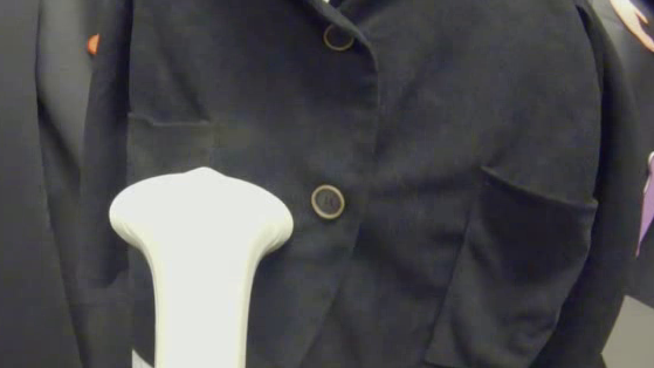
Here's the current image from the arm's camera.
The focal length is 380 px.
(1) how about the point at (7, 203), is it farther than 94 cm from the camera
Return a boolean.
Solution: False
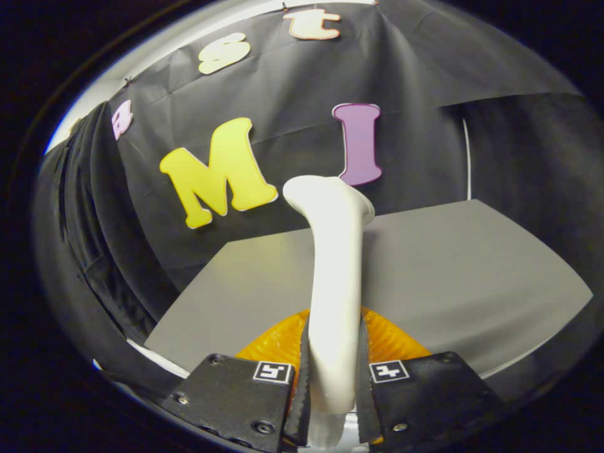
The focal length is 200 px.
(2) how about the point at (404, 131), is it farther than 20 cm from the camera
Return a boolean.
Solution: True
